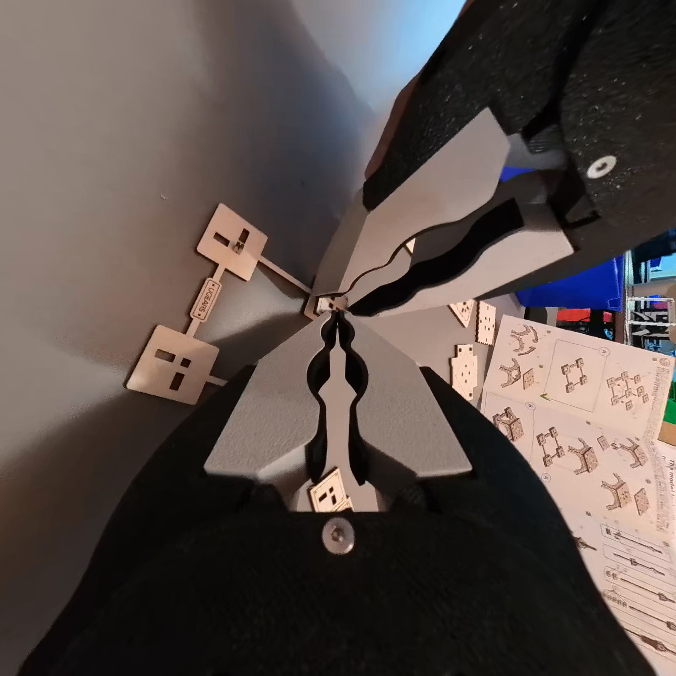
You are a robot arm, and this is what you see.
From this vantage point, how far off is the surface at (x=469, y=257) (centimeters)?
12

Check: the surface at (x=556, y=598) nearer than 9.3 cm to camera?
yes

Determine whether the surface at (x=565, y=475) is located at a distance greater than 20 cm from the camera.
yes

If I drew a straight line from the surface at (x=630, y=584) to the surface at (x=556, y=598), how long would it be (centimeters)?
32

